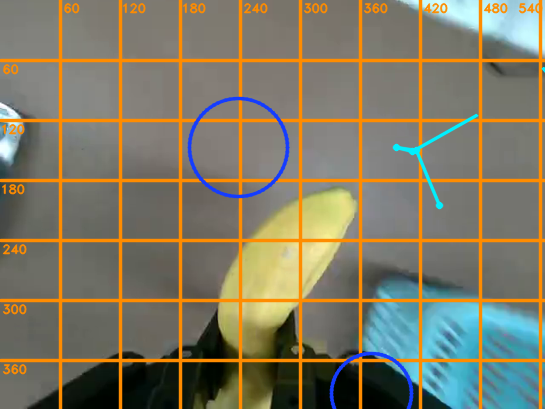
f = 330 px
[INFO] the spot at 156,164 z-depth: 419 millimeters.
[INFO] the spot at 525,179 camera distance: 448 millimeters.
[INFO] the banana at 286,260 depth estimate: 135 millimeters.
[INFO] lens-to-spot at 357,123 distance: 428 millimeters.
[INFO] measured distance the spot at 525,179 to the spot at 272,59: 379 millimeters.
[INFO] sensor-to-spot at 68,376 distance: 431 millimeters.
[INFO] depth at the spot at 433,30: 417 millimeters.
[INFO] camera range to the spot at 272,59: 415 millimeters.
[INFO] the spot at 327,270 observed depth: 439 millimeters.
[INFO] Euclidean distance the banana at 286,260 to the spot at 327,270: 317 millimeters.
